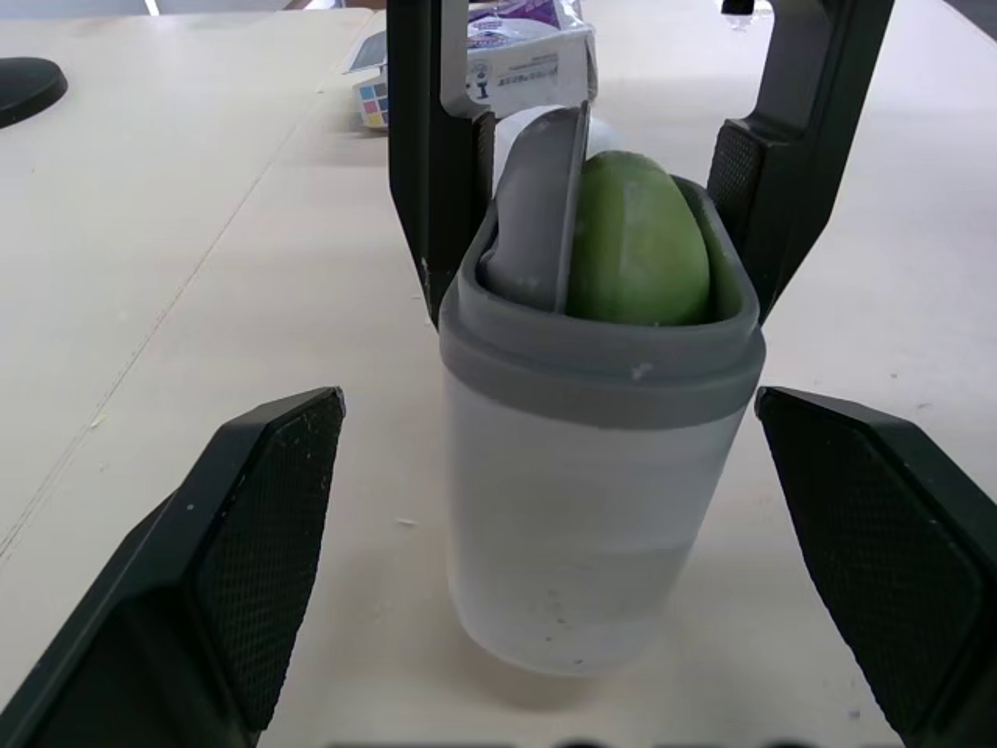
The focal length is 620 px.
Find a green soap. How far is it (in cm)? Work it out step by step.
Location: (639, 253)
Edges: (575, 232), (704, 245)
Span in pixels = √((704 - 575)² + (245 - 232)²) = 130 px
True span ≈ 1.8 cm
Distance = focal length · true span / span in pixels = 620 · 1.8 / 130 = 8.6 cm
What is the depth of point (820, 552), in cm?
8.9
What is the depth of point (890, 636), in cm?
6.9
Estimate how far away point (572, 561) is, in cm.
9.2
